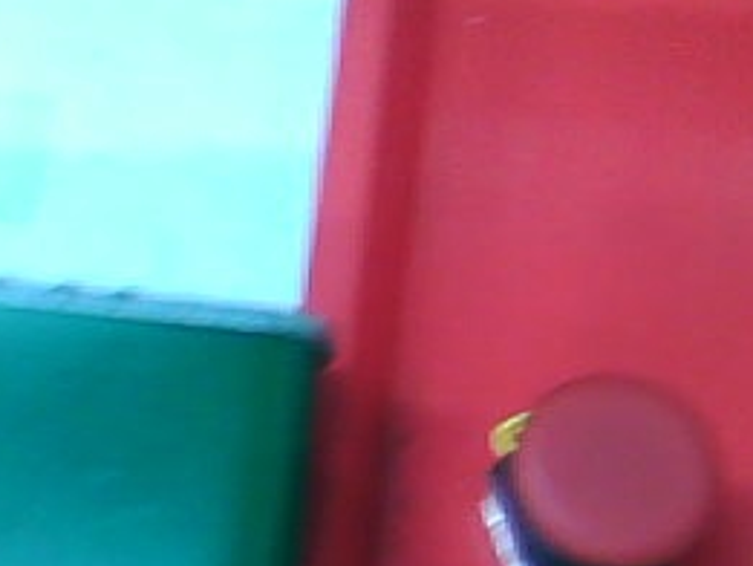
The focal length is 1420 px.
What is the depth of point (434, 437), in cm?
35.1
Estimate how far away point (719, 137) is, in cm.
37.0
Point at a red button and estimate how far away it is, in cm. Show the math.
Pixel: (610, 463)
Opposite edges: (514, 473), (714, 473)
Size in the image = 714 - 514 = 200 px
Real size ≈ 3.6 cm
Depth = focal length · real size / size in the image = 1420 · 3.6 / 200 = 25.6 cm
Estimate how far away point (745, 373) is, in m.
0.347
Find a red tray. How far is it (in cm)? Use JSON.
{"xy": [725, 116], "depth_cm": 37.2}
